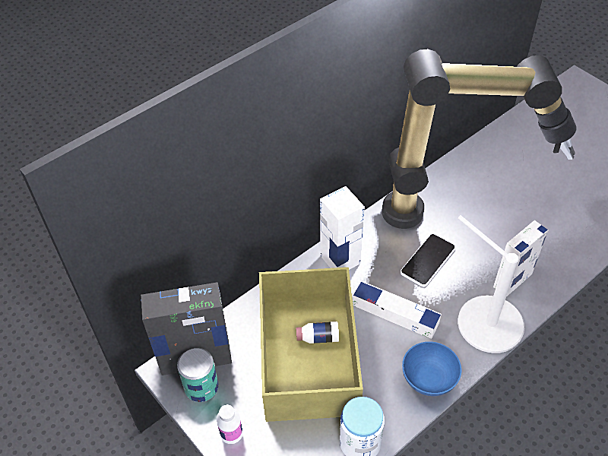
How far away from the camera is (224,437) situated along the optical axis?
1.534 meters

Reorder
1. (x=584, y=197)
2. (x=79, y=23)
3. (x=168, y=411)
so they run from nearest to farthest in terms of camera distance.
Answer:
(x=168, y=411) < (x=584, y=197) < (x=79, y=23)

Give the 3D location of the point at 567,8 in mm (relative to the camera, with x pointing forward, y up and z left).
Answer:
(3477, 1010, -1213)

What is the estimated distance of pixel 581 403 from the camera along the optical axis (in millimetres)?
2248

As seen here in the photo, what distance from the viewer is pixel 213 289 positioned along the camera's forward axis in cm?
151.7

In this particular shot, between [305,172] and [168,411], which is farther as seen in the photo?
[305,172]

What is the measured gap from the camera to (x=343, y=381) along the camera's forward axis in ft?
5.364

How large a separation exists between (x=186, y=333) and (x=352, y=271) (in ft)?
1.528

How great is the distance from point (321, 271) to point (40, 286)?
4.199 ft

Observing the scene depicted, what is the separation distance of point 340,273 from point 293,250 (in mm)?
494

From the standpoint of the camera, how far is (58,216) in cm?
147.0

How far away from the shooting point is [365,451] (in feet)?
4.849

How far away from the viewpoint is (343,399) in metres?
1.523

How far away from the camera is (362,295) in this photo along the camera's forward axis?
1.726 metres

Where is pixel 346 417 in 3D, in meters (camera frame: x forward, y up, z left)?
(1.445, -0.363, -0.082)

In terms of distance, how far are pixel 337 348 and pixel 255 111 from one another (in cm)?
56.0

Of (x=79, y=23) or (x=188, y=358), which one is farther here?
(x=79, y=23)

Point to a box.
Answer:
(341, 229)
